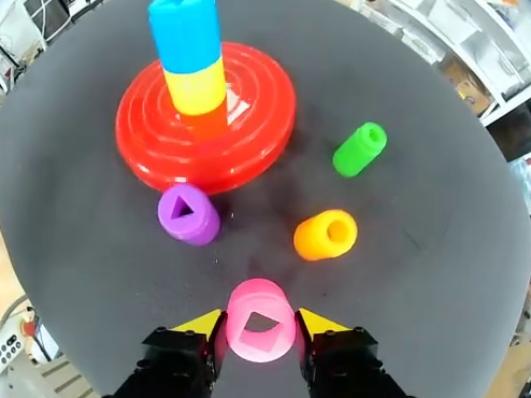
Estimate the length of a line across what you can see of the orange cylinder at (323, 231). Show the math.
Real span: about 2.7 cm
Endpoints: (316, 215), (334, 256)
Apparent span = sqrt((334 - 316)^2 + (256 - 215)^2) = 45 px
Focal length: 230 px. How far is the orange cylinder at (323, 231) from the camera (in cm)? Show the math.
Distance from the camera = focal length * real span / apparent span = 230 * 2.7 / 45 = 13.8 cm
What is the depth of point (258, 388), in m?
0.167
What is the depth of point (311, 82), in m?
0.205
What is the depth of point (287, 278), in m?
0.180
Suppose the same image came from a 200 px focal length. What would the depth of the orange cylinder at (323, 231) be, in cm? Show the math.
Distance from the camera = focal length * real span / apparent span = 200 * 2.7 / 45 = 12.0 cm
